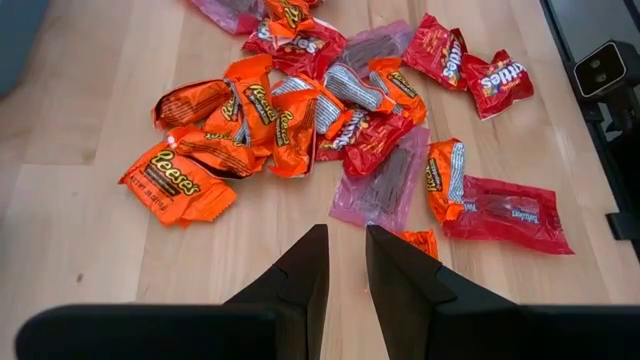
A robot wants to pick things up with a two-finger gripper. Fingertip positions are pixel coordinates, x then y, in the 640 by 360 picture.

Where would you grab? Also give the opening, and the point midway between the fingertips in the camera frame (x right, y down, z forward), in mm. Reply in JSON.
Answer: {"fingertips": [[163, 136], [261, 193]], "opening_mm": 90, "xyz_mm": [-86, -15, 251]}

